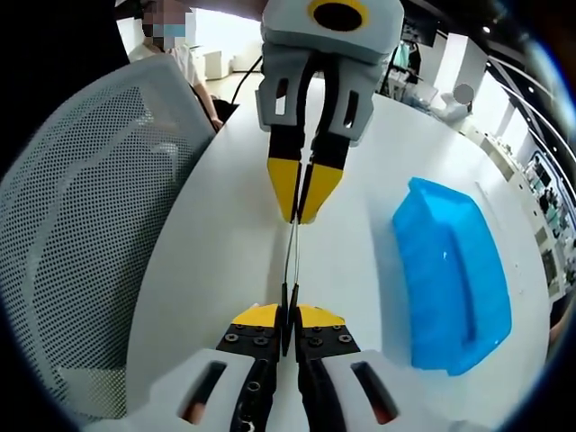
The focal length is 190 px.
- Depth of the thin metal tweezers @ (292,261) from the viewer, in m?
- 0.145 meters
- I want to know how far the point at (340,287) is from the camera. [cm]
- 13.6 centimeters
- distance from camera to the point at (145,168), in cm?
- 15.5 centimeters
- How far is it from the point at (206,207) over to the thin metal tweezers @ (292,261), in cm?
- 9.4 centimeters
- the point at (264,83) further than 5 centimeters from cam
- yes
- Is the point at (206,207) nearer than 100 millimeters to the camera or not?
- no
